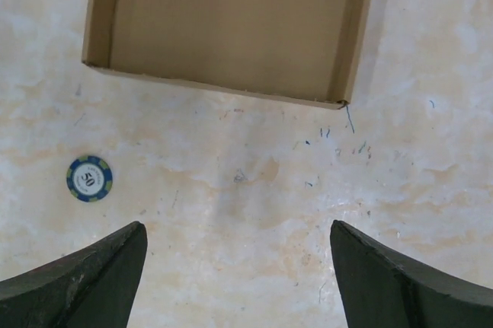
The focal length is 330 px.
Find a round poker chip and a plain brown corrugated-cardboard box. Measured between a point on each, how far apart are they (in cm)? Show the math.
Round poker chip: at (88, 170), depth ≈ 28.0 cm
Plain brown corrugated-cardboard box: at (266, 47), depth ≈ 26.6 cm
Gap across the image ≈ 18.0 cm
Depth gap = 28.0 - 26.6 = 1.4 cm
Distance = √(gap across the image² + depth gap²) = √(18.0² + 1.4²) = 18.1 cm
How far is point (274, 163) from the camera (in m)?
0.272
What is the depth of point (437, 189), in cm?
26.5
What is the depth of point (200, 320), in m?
0.284
